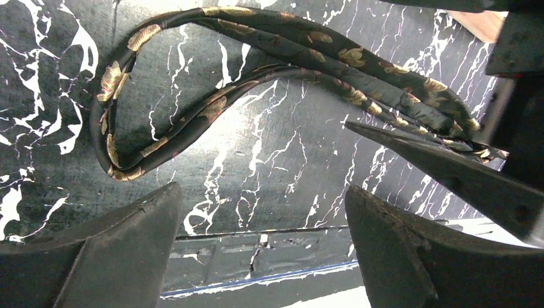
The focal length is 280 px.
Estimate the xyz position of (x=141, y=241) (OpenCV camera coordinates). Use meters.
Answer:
(-0.046, 0.031, 0.102)

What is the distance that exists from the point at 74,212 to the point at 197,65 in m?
0.135

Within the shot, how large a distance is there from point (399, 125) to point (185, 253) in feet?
0.884

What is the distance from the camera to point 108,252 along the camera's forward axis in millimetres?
81

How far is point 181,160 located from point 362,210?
145 mm

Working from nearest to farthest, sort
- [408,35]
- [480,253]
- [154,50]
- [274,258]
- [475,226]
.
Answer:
1. [480,253]
2. [154,50]
3. [408,35]
4. [274,258]
5. [475,226]

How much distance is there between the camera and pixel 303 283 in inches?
14.51

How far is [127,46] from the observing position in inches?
6.48

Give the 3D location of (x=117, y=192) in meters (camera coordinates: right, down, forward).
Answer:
(-0.110, 0.026, 0.202)

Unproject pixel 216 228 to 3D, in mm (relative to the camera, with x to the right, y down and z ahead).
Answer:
(-47, 68, 261)

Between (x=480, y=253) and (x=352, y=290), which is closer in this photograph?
(x=480, y=253)

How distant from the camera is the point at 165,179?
21.7 cm

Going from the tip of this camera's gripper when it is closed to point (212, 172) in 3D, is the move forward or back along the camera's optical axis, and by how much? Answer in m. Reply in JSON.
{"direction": "forward", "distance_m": 0.085}

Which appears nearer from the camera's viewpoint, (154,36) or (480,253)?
(480,253)

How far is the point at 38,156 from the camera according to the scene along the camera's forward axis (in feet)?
0.558

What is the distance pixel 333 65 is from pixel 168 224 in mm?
181

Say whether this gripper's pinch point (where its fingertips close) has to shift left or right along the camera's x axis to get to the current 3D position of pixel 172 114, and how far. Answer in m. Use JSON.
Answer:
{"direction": "left", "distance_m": 0.066}

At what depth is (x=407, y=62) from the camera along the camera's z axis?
0.297 m

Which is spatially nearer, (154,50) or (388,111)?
(154,50)

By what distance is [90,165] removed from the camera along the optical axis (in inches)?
7.33

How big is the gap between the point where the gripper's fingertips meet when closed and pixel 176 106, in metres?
0.096

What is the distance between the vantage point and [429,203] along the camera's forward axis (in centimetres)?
46.0

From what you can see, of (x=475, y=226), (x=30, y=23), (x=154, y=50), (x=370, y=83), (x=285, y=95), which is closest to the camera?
(x=30, y=23)

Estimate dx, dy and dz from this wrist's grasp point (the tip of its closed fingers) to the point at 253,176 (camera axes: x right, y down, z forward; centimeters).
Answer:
(-1.0, 0.0, 10.8)

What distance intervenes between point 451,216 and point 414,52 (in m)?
0.382

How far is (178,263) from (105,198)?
0.321ft

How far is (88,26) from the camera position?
15.7cm
